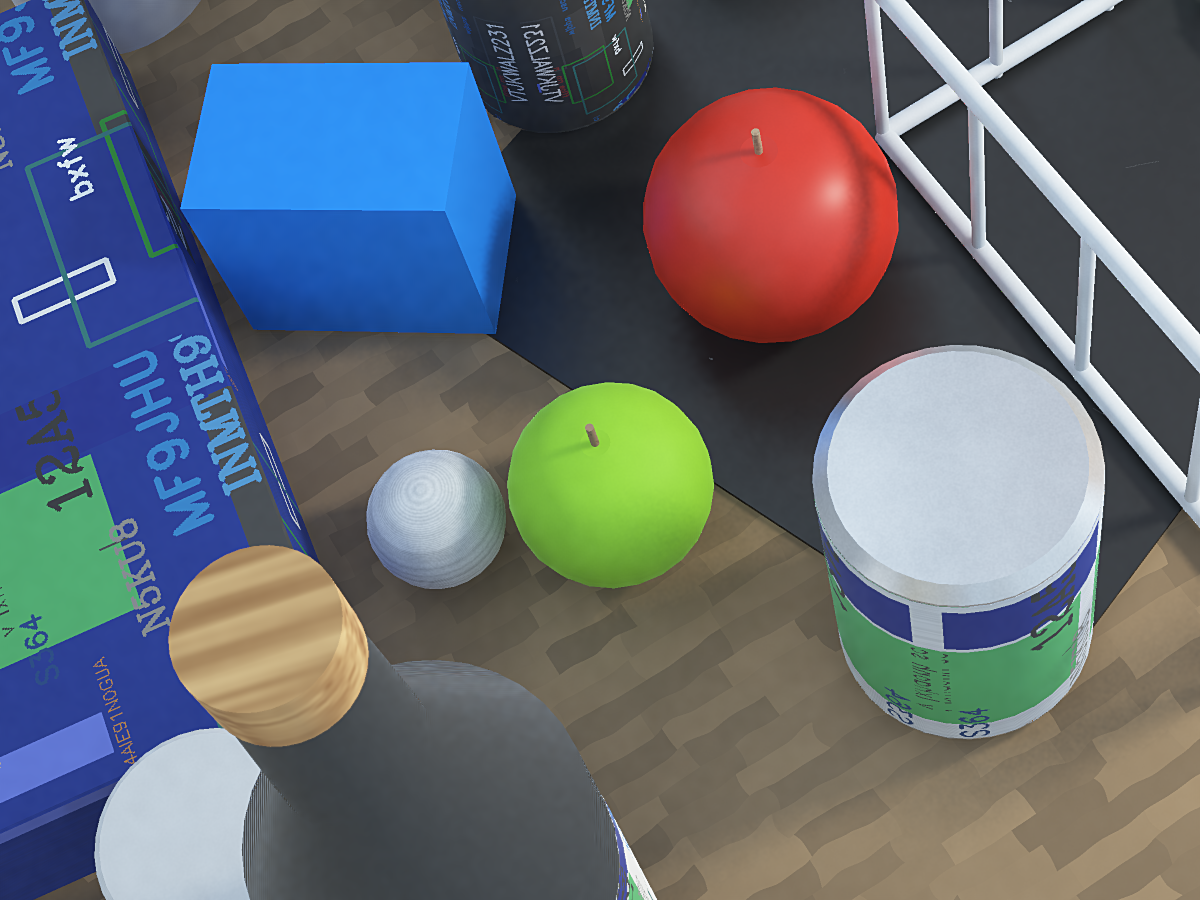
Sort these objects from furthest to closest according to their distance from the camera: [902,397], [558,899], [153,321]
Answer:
[153,321], [902,397], [558,899]

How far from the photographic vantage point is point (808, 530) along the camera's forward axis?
0.697 metres

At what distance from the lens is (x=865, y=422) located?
0.587 m

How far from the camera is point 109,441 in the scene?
0.690m

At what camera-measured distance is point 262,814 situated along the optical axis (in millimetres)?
452

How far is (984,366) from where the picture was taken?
589mm

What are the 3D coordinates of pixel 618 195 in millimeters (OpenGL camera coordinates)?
(6, 85, -762)

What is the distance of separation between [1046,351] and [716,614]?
13.3 cm

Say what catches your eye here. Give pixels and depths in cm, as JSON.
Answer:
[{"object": "bottle", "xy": [386, 754], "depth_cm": 40.9}, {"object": "can", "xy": [961, 537], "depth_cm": 56.9}]

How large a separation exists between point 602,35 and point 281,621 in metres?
0.398

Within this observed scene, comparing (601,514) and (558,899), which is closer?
(558,899)

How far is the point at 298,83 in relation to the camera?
70.8 centimetres

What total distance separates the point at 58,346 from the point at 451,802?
323 mm

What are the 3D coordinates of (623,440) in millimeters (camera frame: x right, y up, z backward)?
(7, 3, -657)

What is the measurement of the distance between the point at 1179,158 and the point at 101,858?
40.2cm

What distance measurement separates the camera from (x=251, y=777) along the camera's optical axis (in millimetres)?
586

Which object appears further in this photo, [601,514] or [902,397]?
[601,514]

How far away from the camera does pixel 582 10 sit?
720mm
